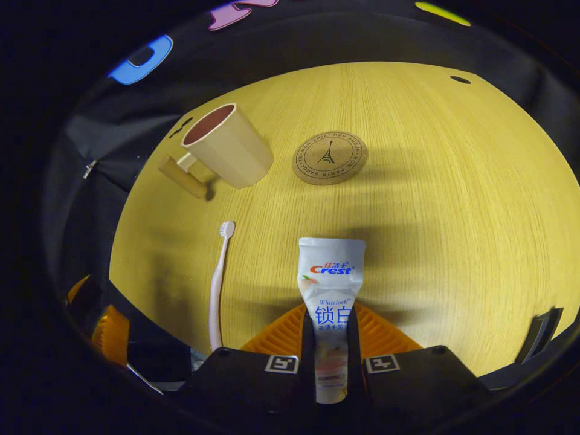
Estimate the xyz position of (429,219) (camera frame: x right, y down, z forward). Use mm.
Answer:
(128, 1, 146)

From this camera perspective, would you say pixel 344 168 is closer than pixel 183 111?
Yes

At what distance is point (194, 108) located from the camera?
24.11 inches

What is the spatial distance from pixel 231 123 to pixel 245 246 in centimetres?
15.2

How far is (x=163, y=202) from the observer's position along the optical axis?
35.9 centimetres

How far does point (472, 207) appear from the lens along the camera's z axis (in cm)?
12.8

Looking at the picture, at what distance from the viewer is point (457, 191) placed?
14.1 centimetres

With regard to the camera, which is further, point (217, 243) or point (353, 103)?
point (353, 103)

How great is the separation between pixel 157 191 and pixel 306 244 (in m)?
0.445

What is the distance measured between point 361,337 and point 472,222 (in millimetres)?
159

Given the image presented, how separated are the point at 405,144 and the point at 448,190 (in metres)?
0.086

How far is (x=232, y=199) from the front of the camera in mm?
255

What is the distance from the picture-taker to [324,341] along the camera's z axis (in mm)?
98

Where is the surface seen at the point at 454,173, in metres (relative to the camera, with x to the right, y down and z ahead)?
(0.176, -0.058, 0.150)

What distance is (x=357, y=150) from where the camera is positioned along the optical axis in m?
0.208

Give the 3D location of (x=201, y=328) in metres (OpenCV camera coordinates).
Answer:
(-0.124, 0.160, 0.195)

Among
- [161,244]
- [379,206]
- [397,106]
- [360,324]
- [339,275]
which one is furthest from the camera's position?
[161,244]

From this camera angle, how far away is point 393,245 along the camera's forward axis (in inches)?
5.95

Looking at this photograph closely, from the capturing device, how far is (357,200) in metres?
0.184

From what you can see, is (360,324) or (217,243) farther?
(217,243)

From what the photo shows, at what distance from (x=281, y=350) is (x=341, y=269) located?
73mm

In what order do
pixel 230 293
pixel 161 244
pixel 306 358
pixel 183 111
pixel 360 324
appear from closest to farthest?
pixel 306 358 < pixel 360 324 < pixel 230 293 < pixel 161 244 < pixel 183 111

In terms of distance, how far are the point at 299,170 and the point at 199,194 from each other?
13.8cm
